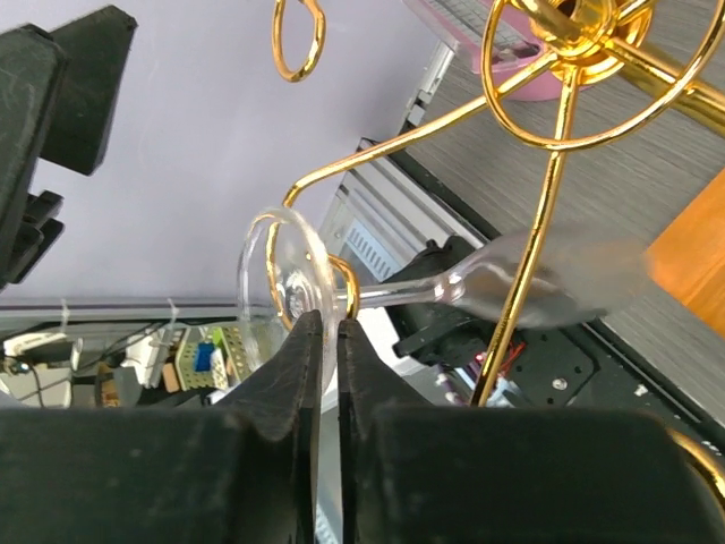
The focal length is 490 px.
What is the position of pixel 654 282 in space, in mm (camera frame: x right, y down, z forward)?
(228, 8, 392)

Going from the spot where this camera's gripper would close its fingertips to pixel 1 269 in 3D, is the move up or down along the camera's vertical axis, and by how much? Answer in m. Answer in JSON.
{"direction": "up", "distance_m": 0.018}

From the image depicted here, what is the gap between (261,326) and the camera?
0.603ft

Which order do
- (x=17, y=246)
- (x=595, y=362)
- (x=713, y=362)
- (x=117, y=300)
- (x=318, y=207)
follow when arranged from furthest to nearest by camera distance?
1. (x=318, y=207)
2. (x=117, y=300)
3. (x=595, y=362)
4. (x=713, y=362)
5. (x=17, y=246)

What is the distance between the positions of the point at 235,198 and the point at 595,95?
0.420 m

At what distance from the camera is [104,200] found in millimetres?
535

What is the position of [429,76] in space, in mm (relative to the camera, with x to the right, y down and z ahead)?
(81, -238, 600)

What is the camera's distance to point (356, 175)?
67.7cm

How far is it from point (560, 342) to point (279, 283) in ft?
1.124

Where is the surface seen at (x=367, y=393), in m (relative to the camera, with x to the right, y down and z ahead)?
(0.001, 0.021, 0.087)

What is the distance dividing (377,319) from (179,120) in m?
0.319

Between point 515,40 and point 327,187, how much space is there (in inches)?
13.79

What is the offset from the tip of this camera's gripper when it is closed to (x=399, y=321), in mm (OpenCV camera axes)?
(39, 23, 252)

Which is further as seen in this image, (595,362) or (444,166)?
(444,166)

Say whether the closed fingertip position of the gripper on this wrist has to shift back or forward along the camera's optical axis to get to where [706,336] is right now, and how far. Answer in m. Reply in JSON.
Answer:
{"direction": "forward", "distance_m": 0.215}

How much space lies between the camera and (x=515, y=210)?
488 mm

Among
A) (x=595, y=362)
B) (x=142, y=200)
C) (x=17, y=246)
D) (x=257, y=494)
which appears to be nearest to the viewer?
(x=257, y=494)

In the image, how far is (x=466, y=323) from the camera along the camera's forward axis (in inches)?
15.09

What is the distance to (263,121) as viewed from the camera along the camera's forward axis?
579mm

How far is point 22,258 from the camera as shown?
174 mm

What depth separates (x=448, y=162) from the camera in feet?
1.830

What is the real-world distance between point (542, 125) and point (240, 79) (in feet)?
1.047

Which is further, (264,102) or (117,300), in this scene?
(117,300)

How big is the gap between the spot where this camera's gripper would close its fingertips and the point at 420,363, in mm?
264

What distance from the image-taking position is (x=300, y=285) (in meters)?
0.158

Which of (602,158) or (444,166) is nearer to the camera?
(602,158)

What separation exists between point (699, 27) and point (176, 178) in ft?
1.684
